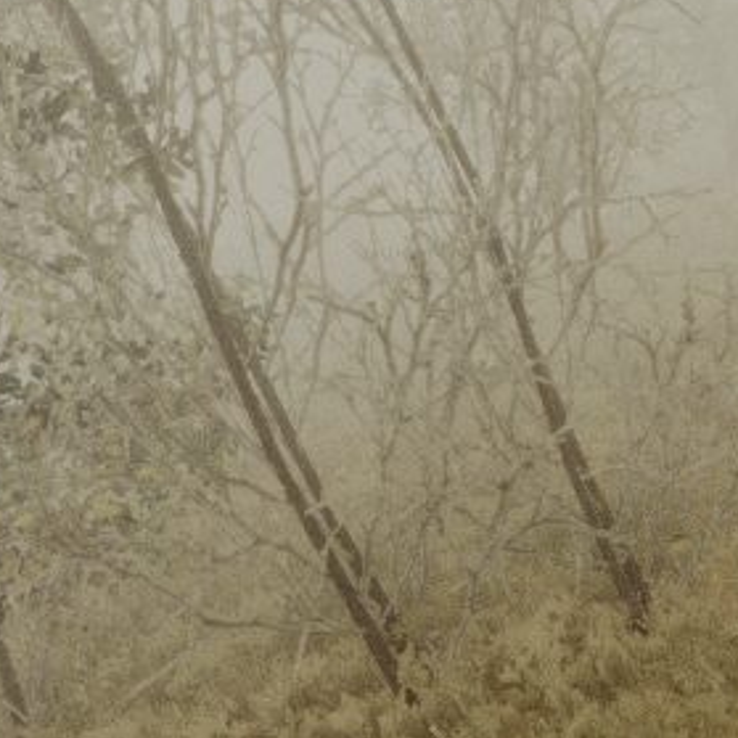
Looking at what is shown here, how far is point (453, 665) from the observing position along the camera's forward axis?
613 centimetres

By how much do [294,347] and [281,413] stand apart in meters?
14.2

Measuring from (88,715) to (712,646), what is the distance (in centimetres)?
572

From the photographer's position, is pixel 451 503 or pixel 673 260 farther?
pixel 673 260

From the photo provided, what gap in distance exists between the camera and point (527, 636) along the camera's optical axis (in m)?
6.10

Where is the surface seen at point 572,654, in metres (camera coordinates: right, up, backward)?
(1.61, -2.28, -6.51)

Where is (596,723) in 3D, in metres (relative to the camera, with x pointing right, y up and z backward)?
(1.52, -2.38, -5.46)

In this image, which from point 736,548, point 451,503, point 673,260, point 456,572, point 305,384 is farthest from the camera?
point 305,384

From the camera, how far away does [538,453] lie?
16.6 ft

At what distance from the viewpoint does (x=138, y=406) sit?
327 inches

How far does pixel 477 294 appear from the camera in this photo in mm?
5401

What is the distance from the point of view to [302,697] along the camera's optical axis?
718cm

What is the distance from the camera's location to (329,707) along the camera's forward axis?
706 centimetres

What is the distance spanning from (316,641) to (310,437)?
6795 mm

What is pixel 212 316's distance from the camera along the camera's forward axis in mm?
5753

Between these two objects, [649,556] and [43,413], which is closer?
[649,556]

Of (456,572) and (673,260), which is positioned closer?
(456,572)

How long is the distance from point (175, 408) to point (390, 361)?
3.43 meters

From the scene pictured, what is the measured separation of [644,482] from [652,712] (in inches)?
142

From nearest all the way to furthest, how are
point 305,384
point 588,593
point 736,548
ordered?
point 736,548
point 588,593
point 305,384

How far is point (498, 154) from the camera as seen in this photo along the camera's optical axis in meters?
5.67

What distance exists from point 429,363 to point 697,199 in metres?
12.1
